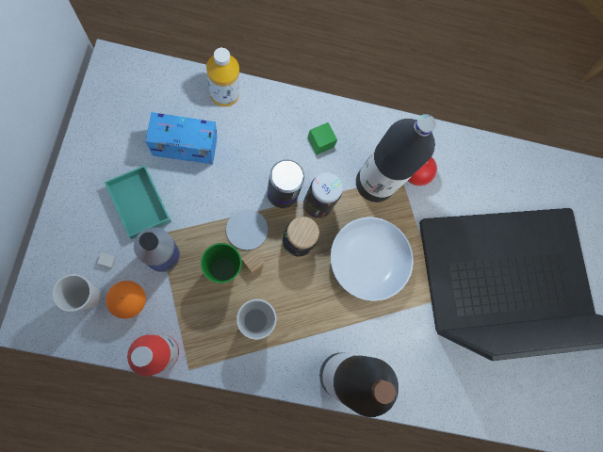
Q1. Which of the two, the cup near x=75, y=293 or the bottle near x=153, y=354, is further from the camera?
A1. The cup

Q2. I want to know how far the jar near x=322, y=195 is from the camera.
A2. 921 millimeters

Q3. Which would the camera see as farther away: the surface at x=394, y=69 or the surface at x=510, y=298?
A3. The surface at x=394, y=69

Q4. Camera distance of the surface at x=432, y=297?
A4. 1027 millimeters

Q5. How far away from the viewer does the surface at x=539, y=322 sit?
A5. 1014 millimeters

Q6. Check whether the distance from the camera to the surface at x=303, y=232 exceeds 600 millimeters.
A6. Yes

